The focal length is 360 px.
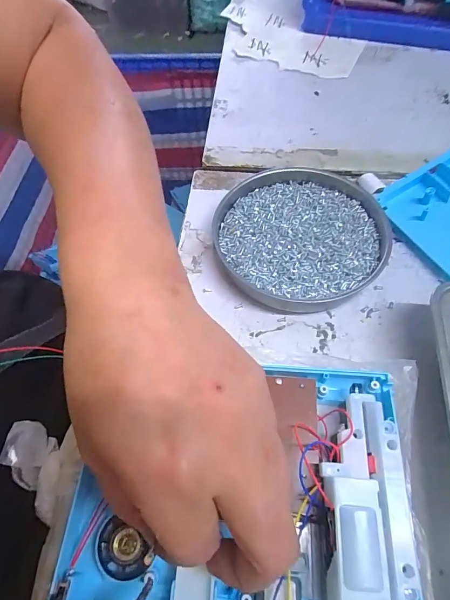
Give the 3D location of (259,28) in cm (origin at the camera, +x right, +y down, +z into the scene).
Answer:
(4.6, -36.4, 48.1)

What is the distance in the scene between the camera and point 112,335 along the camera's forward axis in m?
0.14

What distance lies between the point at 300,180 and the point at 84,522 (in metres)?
0.30

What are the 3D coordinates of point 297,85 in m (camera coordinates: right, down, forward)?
(0.084, -0.248, 0.415)

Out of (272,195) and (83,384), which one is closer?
(83,384)

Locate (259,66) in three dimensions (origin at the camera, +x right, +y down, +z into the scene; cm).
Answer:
(4.2, -28.7, 44.1)

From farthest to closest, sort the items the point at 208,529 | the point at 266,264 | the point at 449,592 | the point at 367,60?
the point at 367,60 → the point at 266,264 → the point at 449,592 → the point at 208,529

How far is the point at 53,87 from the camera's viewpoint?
21.9cm

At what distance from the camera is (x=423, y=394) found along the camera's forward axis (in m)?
0.24

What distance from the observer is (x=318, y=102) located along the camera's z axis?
40.2 cm

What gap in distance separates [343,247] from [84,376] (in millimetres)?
230

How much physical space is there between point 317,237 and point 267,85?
0.747 ft

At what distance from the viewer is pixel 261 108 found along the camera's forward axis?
0.40 metres

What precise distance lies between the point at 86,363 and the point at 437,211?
314 millimetres

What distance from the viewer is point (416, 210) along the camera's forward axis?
0.32m

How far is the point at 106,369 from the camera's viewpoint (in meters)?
0.13

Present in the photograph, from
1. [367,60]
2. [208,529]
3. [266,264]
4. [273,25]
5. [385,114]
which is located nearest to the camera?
[208,529]

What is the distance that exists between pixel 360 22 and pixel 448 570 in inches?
22.99

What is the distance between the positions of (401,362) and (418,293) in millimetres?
88

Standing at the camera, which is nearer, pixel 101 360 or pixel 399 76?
pixel 101 360

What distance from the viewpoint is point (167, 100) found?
1036 mm

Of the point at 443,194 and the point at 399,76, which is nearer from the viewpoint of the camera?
the point at 443,194

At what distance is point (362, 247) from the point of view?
28.9cm
